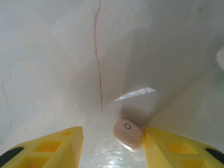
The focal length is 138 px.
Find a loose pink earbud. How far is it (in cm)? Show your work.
Position in the image: (128, 134)
Edge pixels: (114, 124), (142, 144)
Size in pixels = √((142 − 114)² + (144 − 124)²) = 34 px
Actual size ≈ 2.1 cm
Depth = focal length × actual size ÷ size in pixels = 138 × 2.1 ÷ 34 = 8.5 cm
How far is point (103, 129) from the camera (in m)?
0.11
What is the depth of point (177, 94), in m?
0.07
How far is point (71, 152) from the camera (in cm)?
6.9
